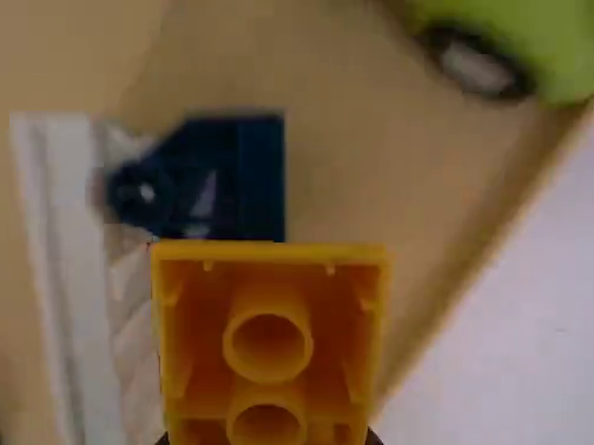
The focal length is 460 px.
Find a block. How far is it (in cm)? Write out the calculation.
Pixel: (269, 326)
Opposite edges: (164, 400), (371, 402)
Span in the image = √((371 − 164)² + (402 − 400)²) = 207 px
True span ≈ 3.1 cm
Depth = focal length × true span / span in the image = 460 × 3.1 / 207 = 6.9 cm
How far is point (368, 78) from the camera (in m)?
0.11
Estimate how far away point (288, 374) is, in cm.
6.7
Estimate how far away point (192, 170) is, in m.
0.09
